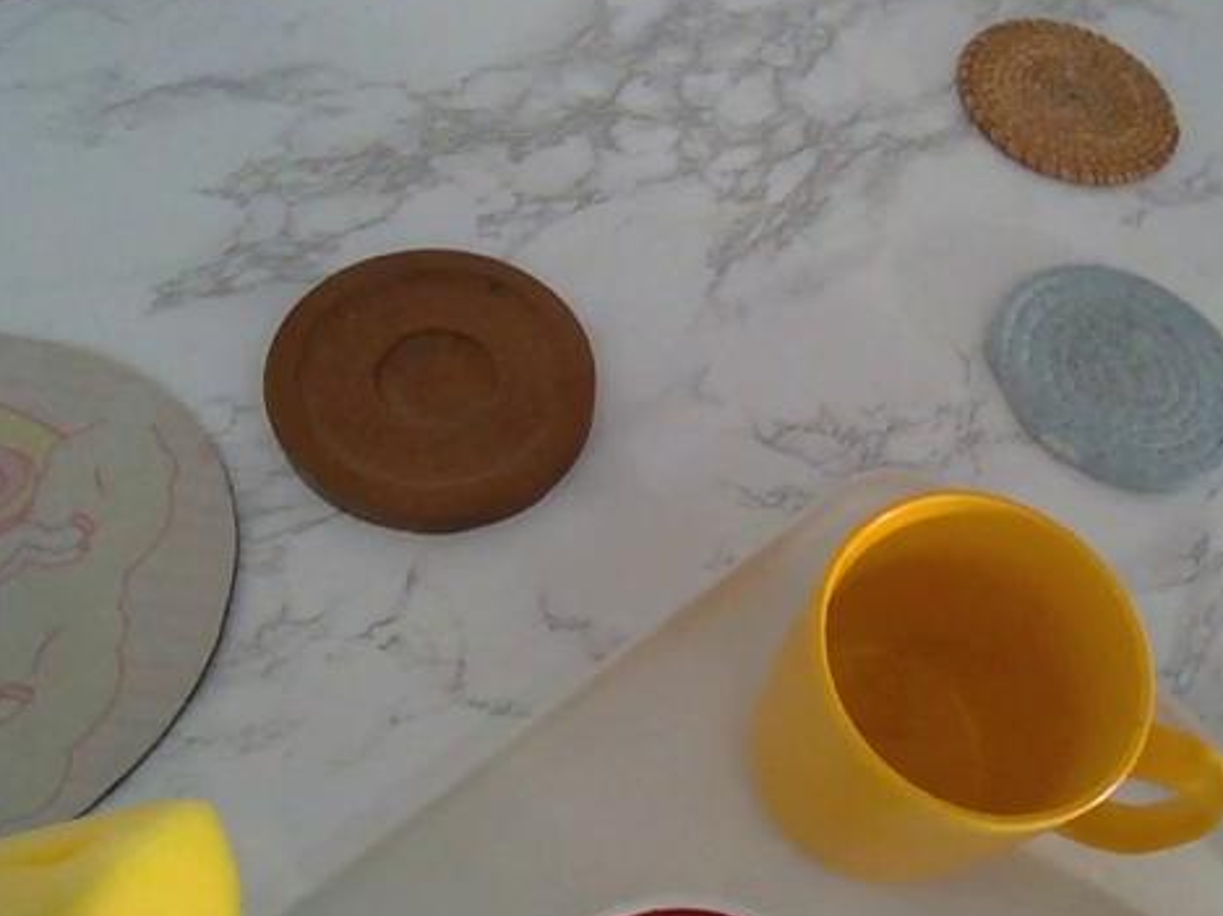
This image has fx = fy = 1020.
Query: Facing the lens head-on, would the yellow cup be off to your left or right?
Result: Left
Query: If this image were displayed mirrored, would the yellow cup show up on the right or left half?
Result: Left
